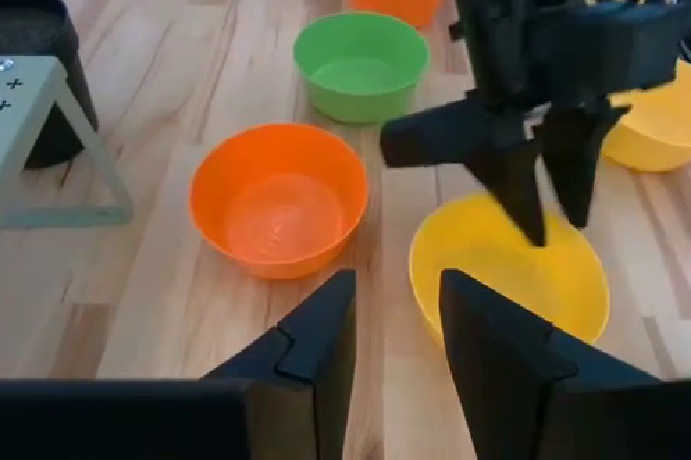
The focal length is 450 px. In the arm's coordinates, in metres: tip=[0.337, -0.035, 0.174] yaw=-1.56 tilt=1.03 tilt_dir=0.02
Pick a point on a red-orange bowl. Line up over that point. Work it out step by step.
Red-orange bowl: at (277, 198)
Spot straight below the gripper: (383, 455)
Offset right in the picture ≈ -0.079 m
Offset up in the picture ≈ 0.181 m
Picture right, in the arm's axes = (cos(yaw), sin(yaw)) = (cos(-1.56), sin(-1.56)) = (0.011, -1.000)
Picture up, in the arm's axes = (-sin(yaw), cos(yaw)) = (1.000, 0.011)
Move = offset right * picture right + offset up * picture up = -0.079 * (0.011, -1.000) + 0.181 * (1.000, 0.011) = (0.180, 0.081) m
Target = tip + move = (0.337, -0.035) + (0.180, 0.081) = (0.517, 0.046) m
Length of the move = sqrt(0.180^2 + 0.081^2) = 0.197 m
Lined up already (within 0.02 m)? 0.197 >= 0.02, so no
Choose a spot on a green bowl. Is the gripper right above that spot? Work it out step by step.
Green bowl: at (360, 63)
Spot straight below the gripper: (383, 455)
Offset right in the picture ≈ -0.012 m
Offset up in the picture ≈ 0.348 m
Picture right, in the arm's axes = (cos(yaw), sin(yaw)) = (cos(-1.56), sin(-1.56)) = (0.011, -1.000)
Picture up, in the arm's axes = (-sin(yaw), cos(yaw)) = (1.000, 0.011)
Move = offset right * picture right + offset up * picture up = -0.012 * (0.011, -1.000) + 0.348 * (1.000, 0.011) = (0.348, 0.016) m
Target = tip + move = (0.337, -0.035) + (0.348, 0.016) = (0.685, -0.019) m
Length of the move = sqrt(0.348^2 + 0.016^2) = 0.348 m
Lined up (within 0.02 m)? 0.348 >= 0.02, so no
